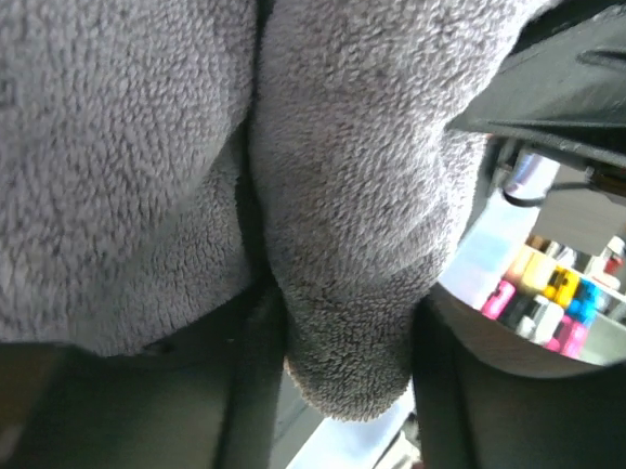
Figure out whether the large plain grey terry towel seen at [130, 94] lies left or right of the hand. left
